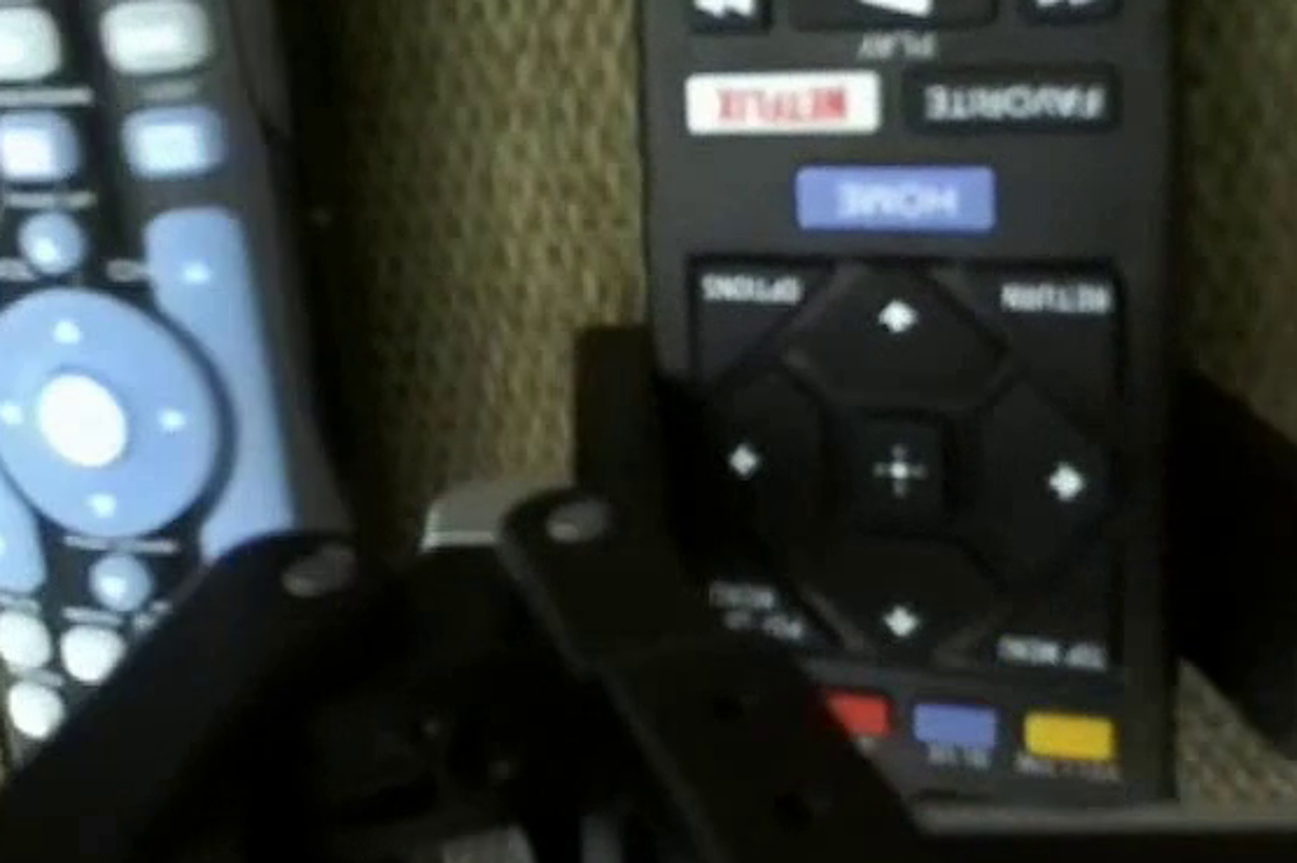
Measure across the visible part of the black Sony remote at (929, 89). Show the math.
Actual size ≈ 4.3 cm
Edges: (638, 89), (1174, 89)
Size in pixels = 1174 - 638 = 536 px
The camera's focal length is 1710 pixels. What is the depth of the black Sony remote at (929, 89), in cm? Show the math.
Depth = focal length × actual size / size in pixels = 1710 × 4.3 / 536 = 13.7 cm
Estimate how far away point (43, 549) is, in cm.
16.7
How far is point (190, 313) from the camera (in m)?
0.155
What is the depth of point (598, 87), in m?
0.172
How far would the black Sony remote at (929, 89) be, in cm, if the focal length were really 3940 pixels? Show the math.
Depth = focal length × actual size / size in pixels = 3940 × 4.3 / 536 = 31.6 cm
